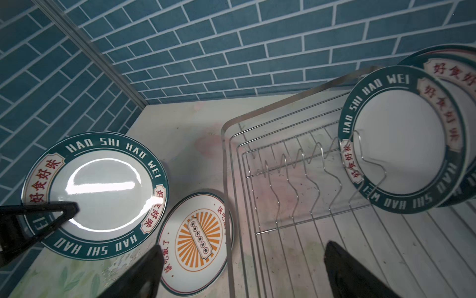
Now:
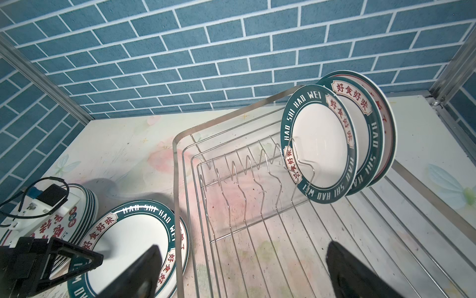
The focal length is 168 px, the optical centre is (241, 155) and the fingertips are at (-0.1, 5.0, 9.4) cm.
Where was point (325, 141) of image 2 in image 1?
[406, 138]
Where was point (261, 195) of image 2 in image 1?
[313, 192]
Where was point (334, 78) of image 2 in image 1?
[430, 56]
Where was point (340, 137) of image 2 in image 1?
[434, 134]
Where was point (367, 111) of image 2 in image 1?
out of view
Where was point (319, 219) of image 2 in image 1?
[384, 228]
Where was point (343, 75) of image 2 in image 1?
[447, 50]
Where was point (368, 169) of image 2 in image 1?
[473, 180]
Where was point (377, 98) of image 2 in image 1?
out of view
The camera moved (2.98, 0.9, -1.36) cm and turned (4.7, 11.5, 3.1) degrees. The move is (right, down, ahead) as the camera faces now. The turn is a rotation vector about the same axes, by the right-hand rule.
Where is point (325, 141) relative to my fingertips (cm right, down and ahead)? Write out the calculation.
Match in image 1: (406, 138)
Lens distortion: small
Without the rotation = (406, 138) rotated by (-4.7, -11.5, -3.1) degrees = (349, 147)
Parallax in x = 349 − 325 = 24 px
Pixels from centre = 349 − 241 = 108 px
Depth = (focal length × move right − pixels from centre × move ahead) ÷ parallax = (168 × 2.98 − 108 × (-1.36)) ÷ 24 = (500.64 − (-146.88)) ÷ 24 = 647.52 ÷ 24 = 27.0 cm
Right of the camera = (x − centre x) × depth ÷ focal length = (325 − 241) × 27.0 ÷ 168 = 13.5 cm
Down from the camera = (y − centre y) × depth ÷ focal length = (141 − 155) × 27.0 ÷ 168 = -2.2 cm
Offset = (right, down, depth) − fingertips = (13.5, -2.2, 27.0) − (-0.1, 5.0, 9.4) = (13.6, -7.2, 17.6) cm
Would the fingertips close on that exact spot? no
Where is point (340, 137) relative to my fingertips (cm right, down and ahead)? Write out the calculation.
Match in image 1: (434, 134)
Lens distortion: small
Without the rotation = (434, 134) rotated by (-4.7, -11.5, -3.1) degrees = (368, 143)
Parallax in x = 368 − 340 = 28 px
Pixels from centre = 368 − 241 = 127 px
Depth = (focal length × move right − pixels from centre × move ahead) ÷ parallax = (168 × 2.98 − 127 × (-1.36)) ÷ 28 = (500.64 − (-172.72)) ÷ 28 = 673.36 ÷ 28 = 24.0 cm
Right of the camera = (x − centre x) × depth ÷ focal length = (340 − 241) × 24.0 ÷ 168 = 14.1 cm
Down from the camera = (y − centre y) × depth ÷ focal length = (137 − 155) × 24.0 ÷ 168 = -2.6 cm
Offset = (right, down, depth) − fingertips = (14.1, -2.6, 24.0) − (-0.1, 5.0, 9.4) = (14.2, -7.6, 14.6) cm
Would the fingertips close on that exact spot? no
